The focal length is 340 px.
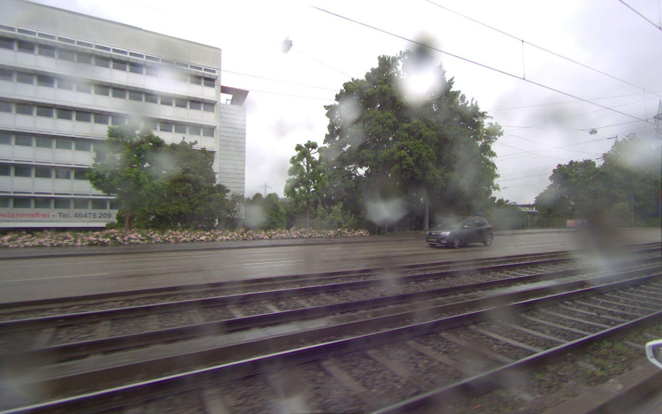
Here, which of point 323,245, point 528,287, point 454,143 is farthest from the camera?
point 454,143

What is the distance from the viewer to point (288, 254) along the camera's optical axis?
43.3 ft

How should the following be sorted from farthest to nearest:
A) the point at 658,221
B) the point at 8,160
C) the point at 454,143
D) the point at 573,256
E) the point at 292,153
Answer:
1. the point at 658,221
2. the point at 8,160
3. the point at 454,143
4. the point at 292,153
5. the point at 573,256

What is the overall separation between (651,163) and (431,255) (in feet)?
212

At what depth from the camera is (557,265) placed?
11.4 meters

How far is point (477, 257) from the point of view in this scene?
1190 cm

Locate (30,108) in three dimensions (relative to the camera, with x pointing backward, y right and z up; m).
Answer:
(-38.56, -34.45, 10.98)

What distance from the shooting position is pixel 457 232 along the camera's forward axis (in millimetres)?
17448

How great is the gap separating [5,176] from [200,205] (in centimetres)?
2557

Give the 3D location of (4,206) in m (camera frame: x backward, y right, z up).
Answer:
(-37.83, -36.66, 0.27)

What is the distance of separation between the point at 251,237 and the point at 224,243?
385 centimetres

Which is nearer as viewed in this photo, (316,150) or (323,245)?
(323,245)

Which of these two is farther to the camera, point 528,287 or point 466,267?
point 466,267

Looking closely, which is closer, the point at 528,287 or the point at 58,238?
the point at 528,287

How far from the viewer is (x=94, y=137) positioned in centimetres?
4123

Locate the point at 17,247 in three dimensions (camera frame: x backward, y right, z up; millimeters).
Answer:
(-15817, -14733, -1717)

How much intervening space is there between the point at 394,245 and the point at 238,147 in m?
56.1

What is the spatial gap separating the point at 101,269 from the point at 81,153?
134ft

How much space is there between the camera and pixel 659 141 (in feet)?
187

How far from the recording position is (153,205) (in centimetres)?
2961

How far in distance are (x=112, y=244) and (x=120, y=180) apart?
3241 millimetres

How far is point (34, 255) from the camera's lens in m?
13.1

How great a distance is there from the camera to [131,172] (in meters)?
18.0
